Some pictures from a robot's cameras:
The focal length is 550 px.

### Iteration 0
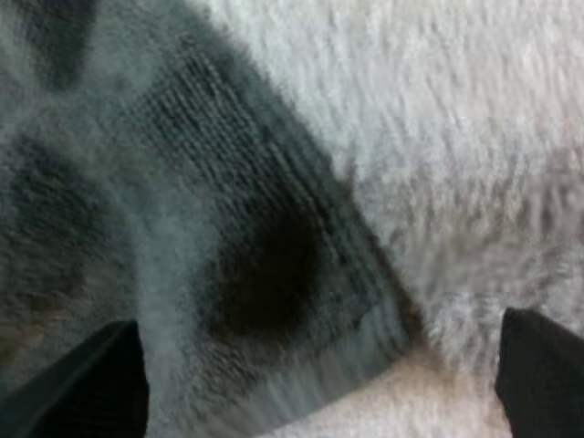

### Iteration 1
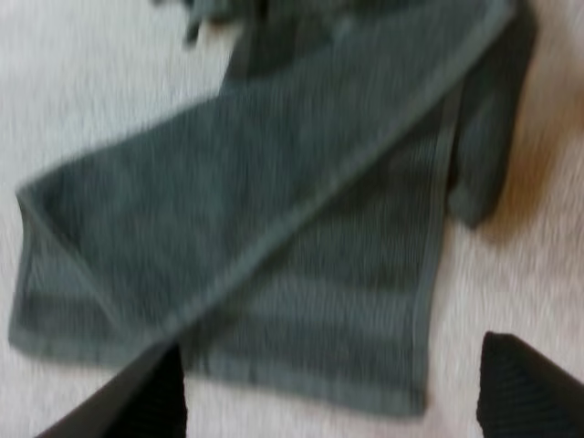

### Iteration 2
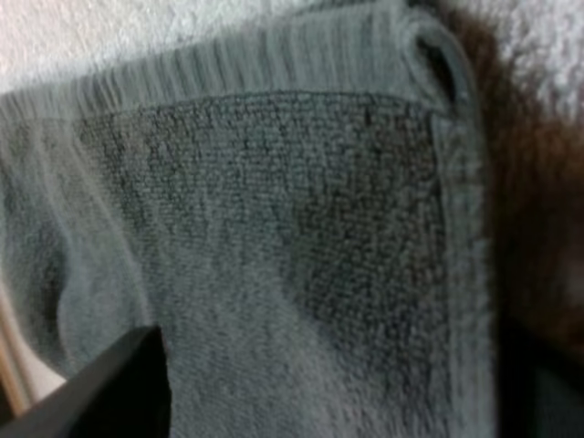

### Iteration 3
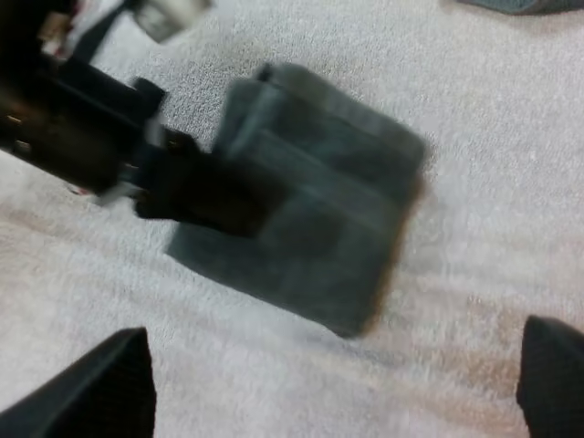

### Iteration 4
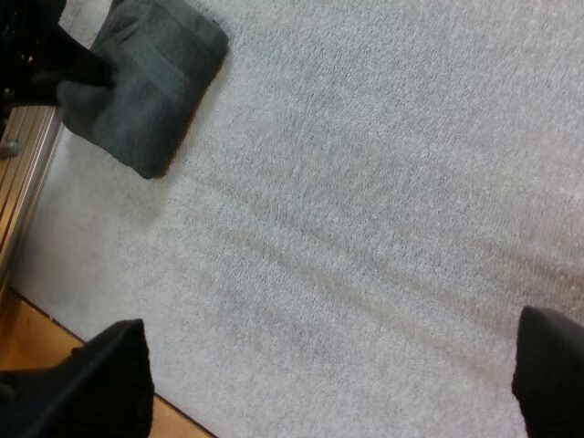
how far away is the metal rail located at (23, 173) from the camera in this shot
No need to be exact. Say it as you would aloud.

twenty-four inches

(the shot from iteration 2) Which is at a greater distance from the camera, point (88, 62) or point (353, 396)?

point (88, 62)

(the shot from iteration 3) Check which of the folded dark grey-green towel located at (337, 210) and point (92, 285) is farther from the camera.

point (92, 285)

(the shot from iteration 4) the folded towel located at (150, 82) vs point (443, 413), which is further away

the folded towel located at (150, 82)

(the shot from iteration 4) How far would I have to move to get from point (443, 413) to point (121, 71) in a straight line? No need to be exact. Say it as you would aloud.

fifteen inches

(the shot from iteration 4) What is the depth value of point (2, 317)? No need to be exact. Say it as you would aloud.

twenty-four inches

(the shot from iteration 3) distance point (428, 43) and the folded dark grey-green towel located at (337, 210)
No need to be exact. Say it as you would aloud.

six inches

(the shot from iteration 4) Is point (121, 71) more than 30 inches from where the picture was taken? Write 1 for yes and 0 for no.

0

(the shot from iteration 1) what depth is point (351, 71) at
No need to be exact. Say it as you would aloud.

thirteen inches

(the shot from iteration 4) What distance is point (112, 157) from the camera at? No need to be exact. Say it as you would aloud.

twenty-two inches

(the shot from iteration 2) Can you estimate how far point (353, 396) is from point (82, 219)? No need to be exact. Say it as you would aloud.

five inches

